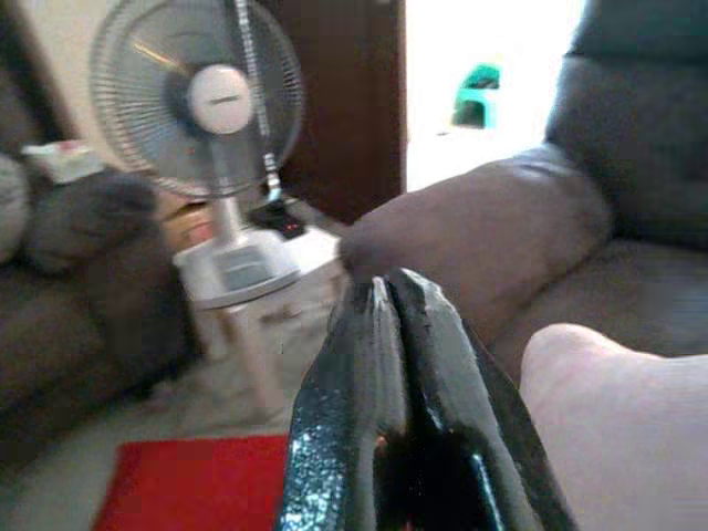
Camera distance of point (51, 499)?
34.3 in

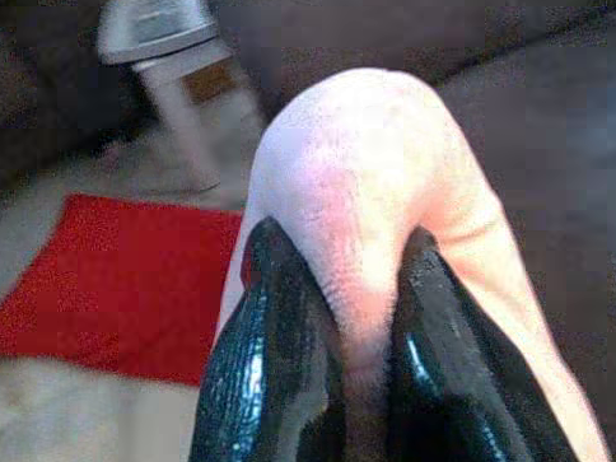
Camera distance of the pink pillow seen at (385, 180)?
3.0 in

